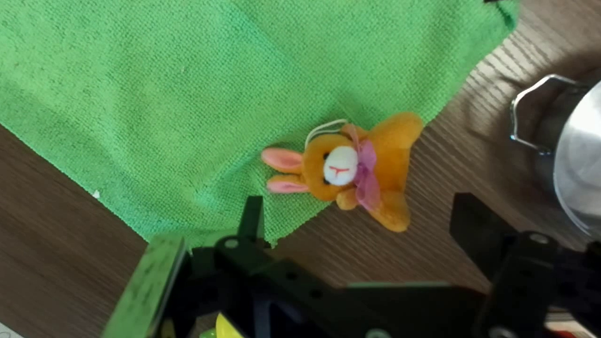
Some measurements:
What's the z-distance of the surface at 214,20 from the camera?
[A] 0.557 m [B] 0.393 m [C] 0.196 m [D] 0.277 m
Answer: C
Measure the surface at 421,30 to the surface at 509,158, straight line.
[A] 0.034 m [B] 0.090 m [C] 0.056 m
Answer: B
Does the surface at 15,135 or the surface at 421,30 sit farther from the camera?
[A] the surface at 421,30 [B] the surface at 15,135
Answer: B
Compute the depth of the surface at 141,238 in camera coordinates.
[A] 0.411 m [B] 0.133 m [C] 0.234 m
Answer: C
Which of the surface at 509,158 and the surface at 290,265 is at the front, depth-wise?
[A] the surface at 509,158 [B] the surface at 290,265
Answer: B
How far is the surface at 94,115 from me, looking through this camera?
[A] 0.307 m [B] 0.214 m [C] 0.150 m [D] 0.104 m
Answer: B
